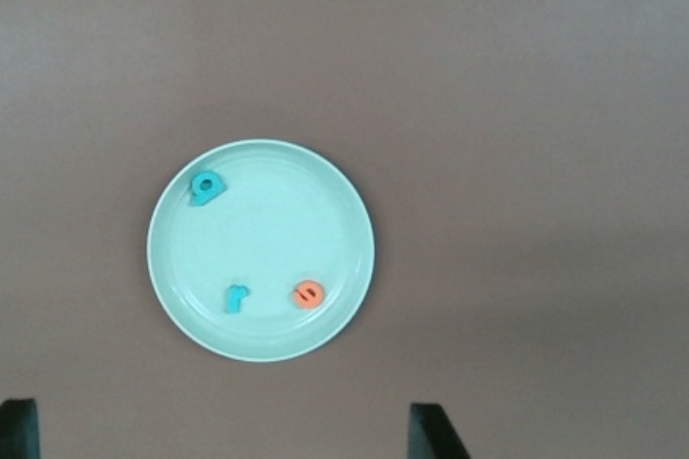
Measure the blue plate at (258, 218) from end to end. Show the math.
Physical span ≈ 20.0 cm
Edge pixels: (147, 250), (373, 250)
Span in pixels = 373 − 147 = 226 px
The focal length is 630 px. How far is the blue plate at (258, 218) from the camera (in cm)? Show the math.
Depth = focal length × physical span ÷ span in pixels = 630 × 20.0 ÷ 226 = 55.8 cm
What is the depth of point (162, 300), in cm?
56.1
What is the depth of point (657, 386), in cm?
58.2
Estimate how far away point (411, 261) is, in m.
0.575
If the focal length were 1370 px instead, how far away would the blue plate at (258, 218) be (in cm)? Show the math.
Depth = focal length × physical span ÷ span in pixels = 1370 × 20.0 ÷ 226 = 121.2 cm
